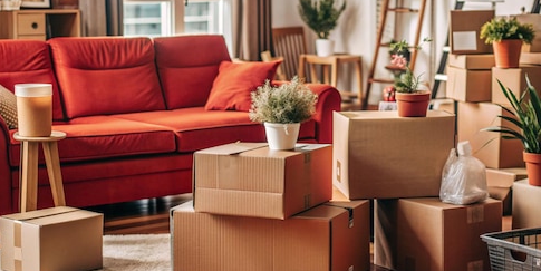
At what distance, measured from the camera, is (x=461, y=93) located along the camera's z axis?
523 centimetres

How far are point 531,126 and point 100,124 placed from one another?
2.25 m

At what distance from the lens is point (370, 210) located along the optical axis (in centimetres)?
433

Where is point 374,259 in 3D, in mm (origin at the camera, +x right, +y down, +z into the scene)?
(449, 536, 4049)

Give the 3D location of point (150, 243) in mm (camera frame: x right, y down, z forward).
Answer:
(-549, 493, 4292)

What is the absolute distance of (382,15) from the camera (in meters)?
7.76

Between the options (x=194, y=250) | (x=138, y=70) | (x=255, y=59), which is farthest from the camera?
(x=255, y=59)

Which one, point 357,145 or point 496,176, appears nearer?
point 357,145

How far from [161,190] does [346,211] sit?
57.9 inches

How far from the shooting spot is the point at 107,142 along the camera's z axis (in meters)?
4.67

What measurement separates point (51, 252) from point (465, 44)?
281 centimetres

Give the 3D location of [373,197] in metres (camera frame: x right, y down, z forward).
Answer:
(0.42, 0.26, 3.83)

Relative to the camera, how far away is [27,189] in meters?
4.12

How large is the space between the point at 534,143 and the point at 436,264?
0.63 meters

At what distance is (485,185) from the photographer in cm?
374

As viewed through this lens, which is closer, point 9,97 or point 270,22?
point 9,97

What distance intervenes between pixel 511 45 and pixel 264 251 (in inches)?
83.6

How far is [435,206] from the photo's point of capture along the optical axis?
3646mm

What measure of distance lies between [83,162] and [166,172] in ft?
1.50

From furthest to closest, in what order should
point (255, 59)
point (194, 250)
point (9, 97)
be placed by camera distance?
point (255, 59) > point (9, 97) > point (194, 250)

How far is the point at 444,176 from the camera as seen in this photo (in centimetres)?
377

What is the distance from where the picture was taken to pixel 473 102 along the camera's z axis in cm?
518

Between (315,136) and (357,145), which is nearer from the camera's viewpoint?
(357,145)
